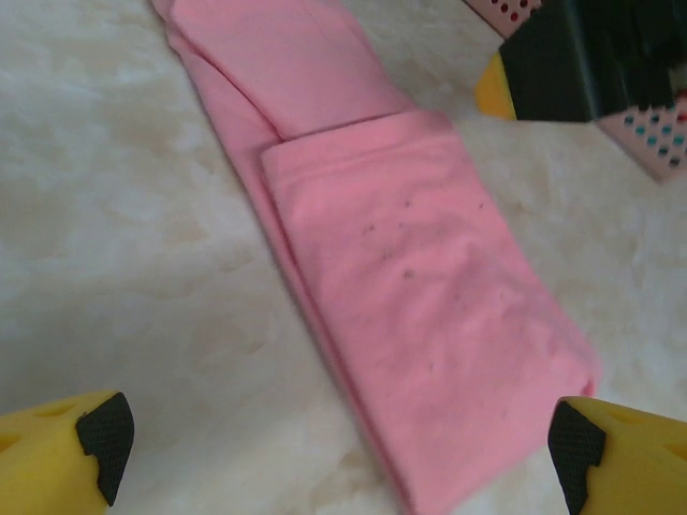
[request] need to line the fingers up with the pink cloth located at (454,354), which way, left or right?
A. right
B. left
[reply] A
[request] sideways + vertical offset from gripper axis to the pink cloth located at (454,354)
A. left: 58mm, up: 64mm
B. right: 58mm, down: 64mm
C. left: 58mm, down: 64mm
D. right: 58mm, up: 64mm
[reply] B
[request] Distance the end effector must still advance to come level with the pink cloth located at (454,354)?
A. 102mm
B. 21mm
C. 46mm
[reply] A
